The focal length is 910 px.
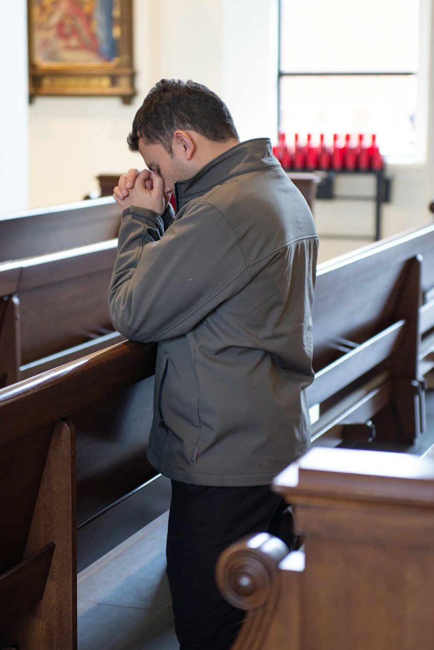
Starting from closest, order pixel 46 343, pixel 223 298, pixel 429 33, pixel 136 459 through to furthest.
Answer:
pixel 223 298 → pixel 136 459 → pixel 46 343 → pixel 429 33

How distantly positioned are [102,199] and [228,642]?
3.14 metres

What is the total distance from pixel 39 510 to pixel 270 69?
7.53m

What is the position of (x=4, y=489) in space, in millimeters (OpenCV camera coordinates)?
(-371, 288, 1599)

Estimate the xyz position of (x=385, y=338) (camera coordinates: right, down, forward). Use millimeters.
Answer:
(656, 53, 3575)

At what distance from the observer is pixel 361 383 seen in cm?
365

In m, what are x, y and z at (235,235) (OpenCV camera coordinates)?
(0.03, -0.17, 1.74)

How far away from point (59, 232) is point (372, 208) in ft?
14.9

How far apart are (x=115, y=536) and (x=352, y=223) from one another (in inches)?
256

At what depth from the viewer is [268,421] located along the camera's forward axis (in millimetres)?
1850

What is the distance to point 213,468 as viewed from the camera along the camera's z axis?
1.84 m

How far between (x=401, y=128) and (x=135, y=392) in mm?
7222

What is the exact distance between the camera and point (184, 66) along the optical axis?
333 inches

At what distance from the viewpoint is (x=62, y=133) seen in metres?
8.92

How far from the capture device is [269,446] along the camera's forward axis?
1858mm

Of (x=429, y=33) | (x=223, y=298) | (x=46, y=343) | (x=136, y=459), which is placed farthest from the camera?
(x=429, y=33)

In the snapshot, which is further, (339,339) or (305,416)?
(339,339)

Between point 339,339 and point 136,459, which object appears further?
point 339,339

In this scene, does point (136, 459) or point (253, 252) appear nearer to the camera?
point (253, 252)

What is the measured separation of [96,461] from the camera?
1988 millimetres

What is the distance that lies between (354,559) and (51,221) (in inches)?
136

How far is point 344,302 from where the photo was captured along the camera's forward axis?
3.12m

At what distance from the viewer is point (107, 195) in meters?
5.23
